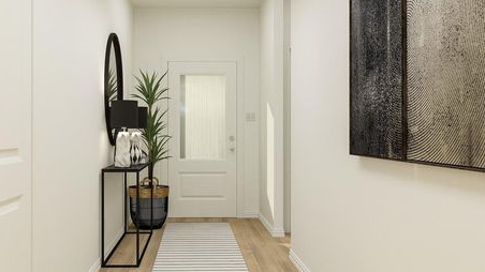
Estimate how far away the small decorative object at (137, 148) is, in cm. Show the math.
Endpoints: (136, 131), (136, 164)
Physical size: about 28.6 cm
Apparent size = 164 - 131 = 33 px
Focal length: about 420 px
Distance = focal length * physical size / apparent size = 420 * 28.6 / 33 = 364.0 cm
